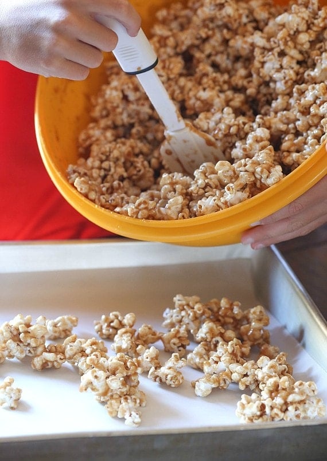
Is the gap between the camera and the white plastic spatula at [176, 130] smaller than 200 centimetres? Yes
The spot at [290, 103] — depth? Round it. Approximately 95 centimetres
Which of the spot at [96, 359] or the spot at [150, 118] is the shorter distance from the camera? The spot at [96, 359]
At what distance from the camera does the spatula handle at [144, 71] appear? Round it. Approximately 89 centimetres
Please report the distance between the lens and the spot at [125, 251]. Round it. Approximately 98 centimetres
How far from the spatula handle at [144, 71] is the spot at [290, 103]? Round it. Approximately 18 centimetres
